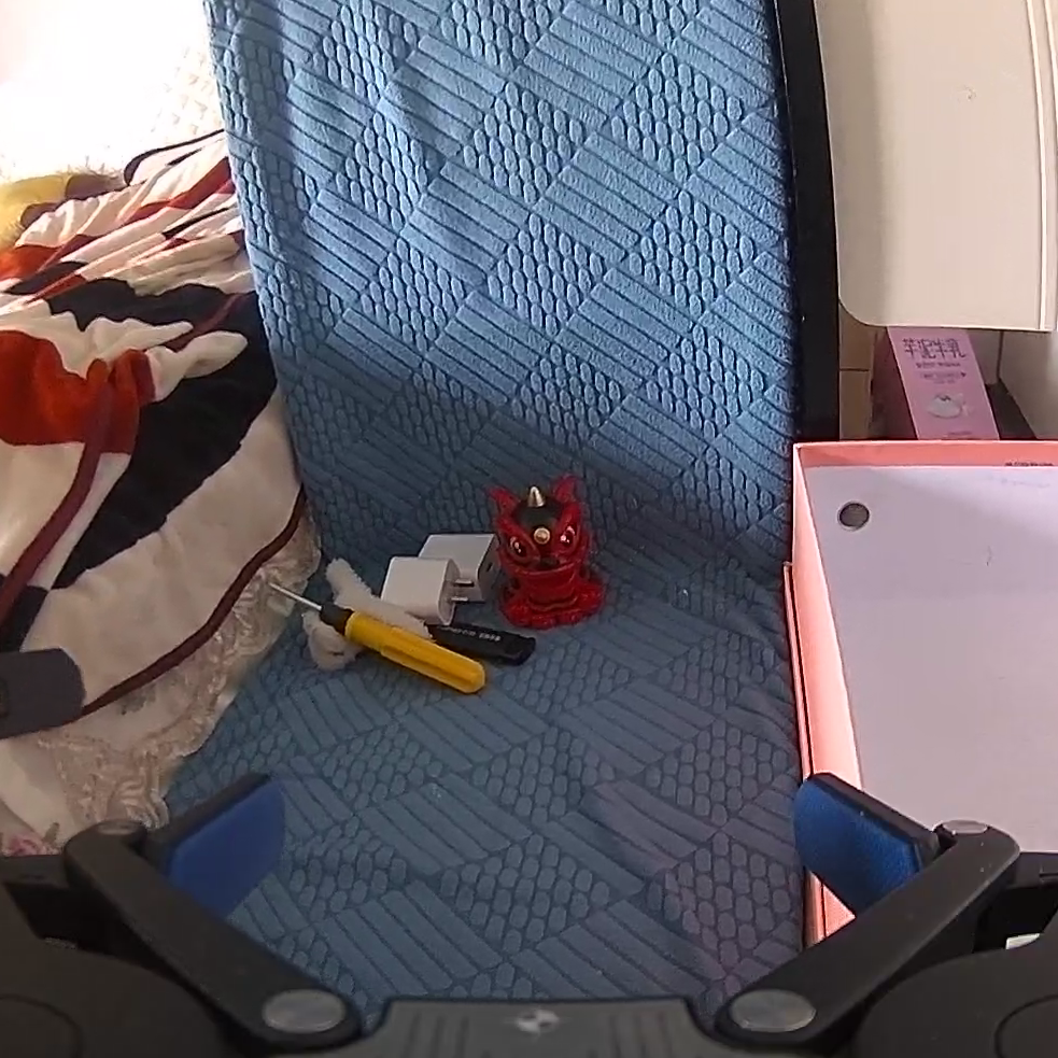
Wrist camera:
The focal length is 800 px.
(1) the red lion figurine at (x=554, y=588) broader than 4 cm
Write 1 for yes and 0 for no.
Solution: 1
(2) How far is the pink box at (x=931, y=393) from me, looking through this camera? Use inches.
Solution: 47.8 in
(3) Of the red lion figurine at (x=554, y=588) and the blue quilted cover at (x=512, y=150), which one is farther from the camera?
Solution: the red lion figurine
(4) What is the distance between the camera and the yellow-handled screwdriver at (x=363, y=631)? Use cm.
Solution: 49.8 cm
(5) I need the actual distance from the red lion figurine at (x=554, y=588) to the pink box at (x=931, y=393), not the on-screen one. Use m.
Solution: 1.012 m
